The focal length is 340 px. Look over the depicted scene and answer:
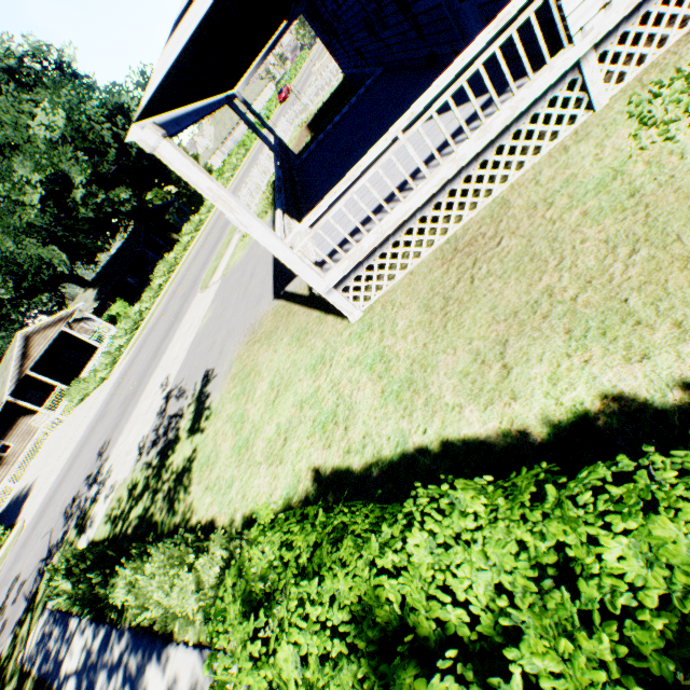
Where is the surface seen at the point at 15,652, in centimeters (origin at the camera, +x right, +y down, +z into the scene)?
(-908, 849, 952)

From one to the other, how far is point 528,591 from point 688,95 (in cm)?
604

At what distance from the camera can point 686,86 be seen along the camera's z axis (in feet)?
14.4

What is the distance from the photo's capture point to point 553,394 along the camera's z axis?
138 inches

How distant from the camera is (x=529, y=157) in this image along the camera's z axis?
5590 mm

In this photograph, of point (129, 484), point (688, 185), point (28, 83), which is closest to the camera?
point (688, 185)

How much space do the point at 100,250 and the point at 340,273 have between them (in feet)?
230

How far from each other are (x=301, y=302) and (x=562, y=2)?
22.7 feet

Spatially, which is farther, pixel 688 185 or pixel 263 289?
pixel 263 289

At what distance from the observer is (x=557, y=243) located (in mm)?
4457

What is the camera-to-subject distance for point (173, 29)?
3959mm

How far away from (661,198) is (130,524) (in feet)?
40.1

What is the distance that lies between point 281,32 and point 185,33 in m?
15.2

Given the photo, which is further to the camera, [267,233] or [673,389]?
[267,233]

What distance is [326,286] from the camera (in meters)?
6.15

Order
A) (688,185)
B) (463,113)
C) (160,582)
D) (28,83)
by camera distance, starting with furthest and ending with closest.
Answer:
(28,83) > (463,113) > (160,582) > (688,185)

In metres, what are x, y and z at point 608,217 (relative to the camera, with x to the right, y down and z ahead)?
(3.17, -1.54, 4.15)

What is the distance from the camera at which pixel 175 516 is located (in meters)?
7.60

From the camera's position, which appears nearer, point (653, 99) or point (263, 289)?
point (653, 99)

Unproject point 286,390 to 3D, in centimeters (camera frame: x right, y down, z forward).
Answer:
(-123, 96, 720)

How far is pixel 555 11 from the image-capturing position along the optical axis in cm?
450

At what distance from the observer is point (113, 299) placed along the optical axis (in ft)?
156

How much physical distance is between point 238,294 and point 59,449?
21641mm
